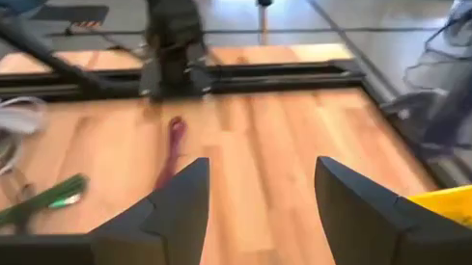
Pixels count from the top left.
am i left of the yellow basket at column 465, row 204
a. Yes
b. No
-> a
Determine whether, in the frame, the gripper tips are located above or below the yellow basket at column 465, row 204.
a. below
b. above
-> b
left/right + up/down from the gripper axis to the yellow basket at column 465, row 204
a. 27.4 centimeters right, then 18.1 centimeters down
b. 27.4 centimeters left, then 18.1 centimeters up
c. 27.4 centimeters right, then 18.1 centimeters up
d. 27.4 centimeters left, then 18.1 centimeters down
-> a
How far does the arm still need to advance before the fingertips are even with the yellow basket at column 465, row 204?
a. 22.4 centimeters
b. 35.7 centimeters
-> a
